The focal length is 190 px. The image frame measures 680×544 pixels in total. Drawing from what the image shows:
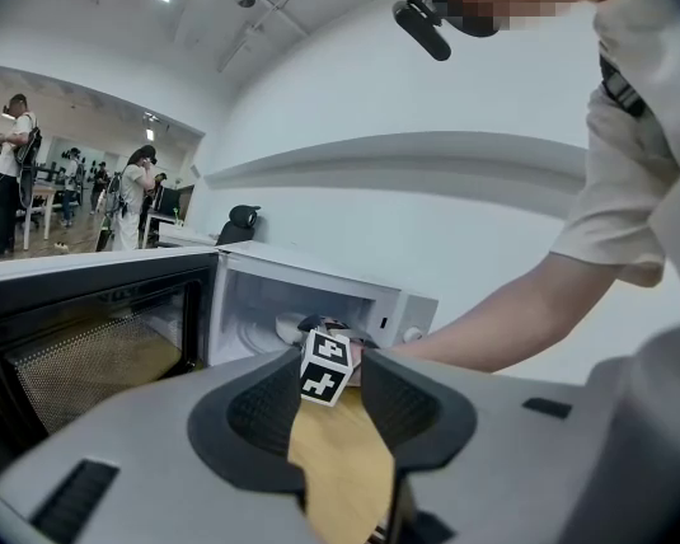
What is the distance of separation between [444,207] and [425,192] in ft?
0.322

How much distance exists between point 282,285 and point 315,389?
413 millimetres

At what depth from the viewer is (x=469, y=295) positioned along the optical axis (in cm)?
56.9

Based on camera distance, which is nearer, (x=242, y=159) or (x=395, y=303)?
(x=395, y=303)

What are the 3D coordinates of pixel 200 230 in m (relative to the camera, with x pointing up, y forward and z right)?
(0.554, 2.296, -1.972)

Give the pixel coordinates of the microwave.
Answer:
(309,300)

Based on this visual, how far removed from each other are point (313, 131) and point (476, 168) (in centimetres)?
78.4

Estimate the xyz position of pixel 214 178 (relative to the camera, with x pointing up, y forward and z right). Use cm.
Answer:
(120.1, 205.3, -165.1)

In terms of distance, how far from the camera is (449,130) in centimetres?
46.3

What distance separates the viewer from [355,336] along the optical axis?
0.333 metres

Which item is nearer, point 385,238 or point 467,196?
point 467,196

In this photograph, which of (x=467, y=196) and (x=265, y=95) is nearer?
(x=467, y=196)

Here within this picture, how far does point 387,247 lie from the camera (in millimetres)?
754

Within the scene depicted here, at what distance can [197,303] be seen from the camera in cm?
25.2

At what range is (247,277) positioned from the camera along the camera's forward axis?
1.742ft

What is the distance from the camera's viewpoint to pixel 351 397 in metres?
0.393

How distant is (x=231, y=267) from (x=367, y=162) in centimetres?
79.9

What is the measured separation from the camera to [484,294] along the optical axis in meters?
0.540
